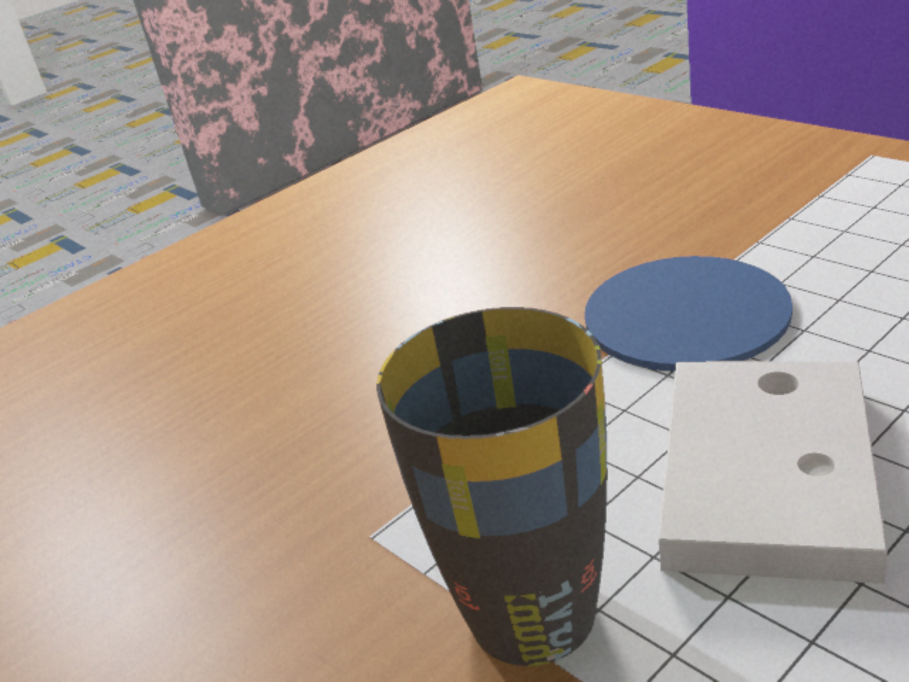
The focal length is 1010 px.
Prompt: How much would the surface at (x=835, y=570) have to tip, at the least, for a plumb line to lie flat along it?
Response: 0°

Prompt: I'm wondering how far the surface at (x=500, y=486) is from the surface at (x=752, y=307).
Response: 228 millimetres

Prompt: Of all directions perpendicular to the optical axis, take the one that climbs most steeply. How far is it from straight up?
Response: 32°

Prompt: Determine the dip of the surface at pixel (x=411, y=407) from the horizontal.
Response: 88°

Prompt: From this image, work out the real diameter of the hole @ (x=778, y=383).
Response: 15 millimetres

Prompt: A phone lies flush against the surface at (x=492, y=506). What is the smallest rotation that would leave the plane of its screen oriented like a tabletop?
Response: 87°

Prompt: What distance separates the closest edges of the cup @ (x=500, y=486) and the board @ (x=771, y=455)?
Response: 22 millimetres

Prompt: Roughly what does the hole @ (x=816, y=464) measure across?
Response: 12 millimetres

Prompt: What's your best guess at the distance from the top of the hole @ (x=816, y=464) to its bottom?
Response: 3 millimetres

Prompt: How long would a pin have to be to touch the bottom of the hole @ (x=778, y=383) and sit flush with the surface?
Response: 9 millimetres

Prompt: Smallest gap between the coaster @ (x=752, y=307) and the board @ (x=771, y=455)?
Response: 13 millimetres

